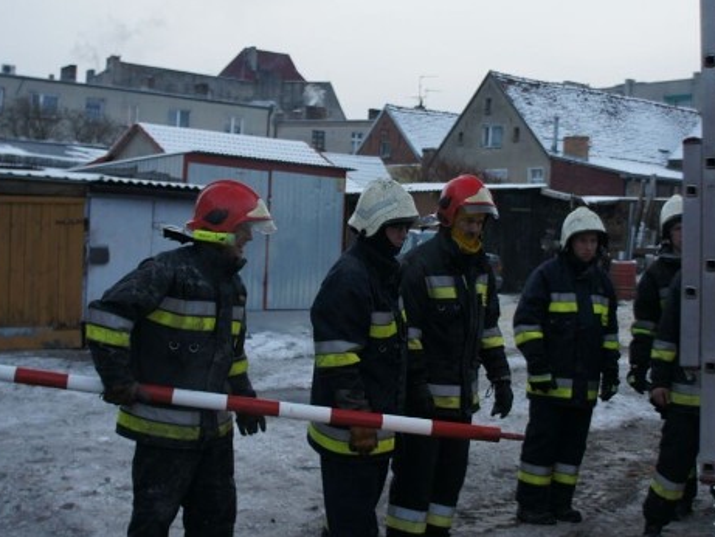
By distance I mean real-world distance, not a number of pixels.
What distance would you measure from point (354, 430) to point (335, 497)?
397 millimetres

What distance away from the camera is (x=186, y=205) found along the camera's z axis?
45.3ft

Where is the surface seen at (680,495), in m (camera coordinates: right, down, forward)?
(1.87, 1.32, 5.59)

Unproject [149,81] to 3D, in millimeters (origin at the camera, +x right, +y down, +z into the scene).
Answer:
(-12614, -11355, 58143)

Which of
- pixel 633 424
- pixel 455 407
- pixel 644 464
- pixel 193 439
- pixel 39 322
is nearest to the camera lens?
pixel 193 439

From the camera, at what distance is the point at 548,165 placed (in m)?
39.8

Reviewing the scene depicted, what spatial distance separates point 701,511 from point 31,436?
16.5 feet

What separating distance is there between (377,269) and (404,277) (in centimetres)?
53

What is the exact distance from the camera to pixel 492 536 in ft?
18.9

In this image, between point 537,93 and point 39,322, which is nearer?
point 39,322

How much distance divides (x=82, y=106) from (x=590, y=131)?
26765 millimetres

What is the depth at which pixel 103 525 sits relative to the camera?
559cm

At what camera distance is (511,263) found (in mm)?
23265

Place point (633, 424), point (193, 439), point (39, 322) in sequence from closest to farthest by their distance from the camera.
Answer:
point (193, 439), point (633, 424), point (39, 322)

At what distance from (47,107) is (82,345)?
39503mm

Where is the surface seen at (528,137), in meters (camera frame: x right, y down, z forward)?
(7.30, -5.61, 40.87)

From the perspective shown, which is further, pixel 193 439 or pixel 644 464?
pixel 644 464

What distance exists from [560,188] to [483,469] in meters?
33.2

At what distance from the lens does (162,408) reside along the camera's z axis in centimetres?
409

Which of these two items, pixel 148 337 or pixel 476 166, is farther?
pixel 476 166

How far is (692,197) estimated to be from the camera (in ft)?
13.4

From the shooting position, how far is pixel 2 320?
39.7 ft

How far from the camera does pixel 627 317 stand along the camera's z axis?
17982 millimetres
